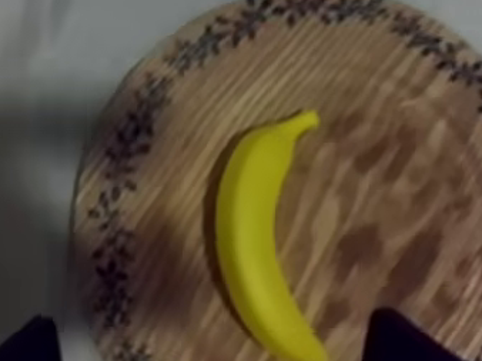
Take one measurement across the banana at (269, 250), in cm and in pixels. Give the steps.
Real size ≈ 14.6 cm
Opposite edges: (265, 124), (273, 355)
Size in pixels = √((273 - 265)² + (355 - 124)²) = 231 px
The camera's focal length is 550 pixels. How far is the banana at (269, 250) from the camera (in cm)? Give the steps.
Depth = focal length · real size / size in pixels = 550 · 14.6 / 231 = 34.8 cm
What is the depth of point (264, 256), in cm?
32.6
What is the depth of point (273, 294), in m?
0.32
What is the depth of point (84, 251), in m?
0.34
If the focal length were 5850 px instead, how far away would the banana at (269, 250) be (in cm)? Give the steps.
Depth = focal length · real size / size in pixels = 5850 · 14.6 / 231 = 369.7 cm
